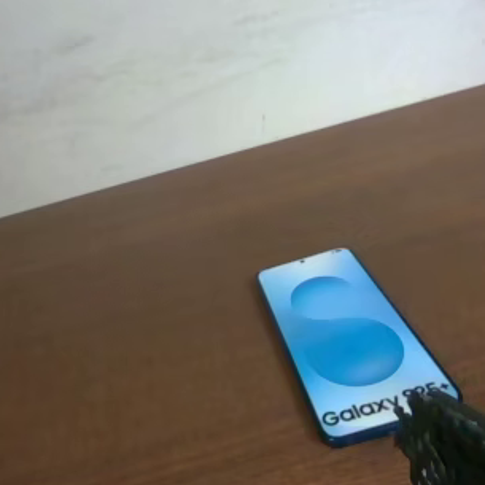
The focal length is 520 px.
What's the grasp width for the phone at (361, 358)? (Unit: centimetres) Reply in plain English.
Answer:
For the phone at (361, 358), the width is 7.5 cm.
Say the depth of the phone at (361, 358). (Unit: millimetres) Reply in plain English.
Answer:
Relative to the camera, the phone at (361, 358) sits at a depth of 304 mm.
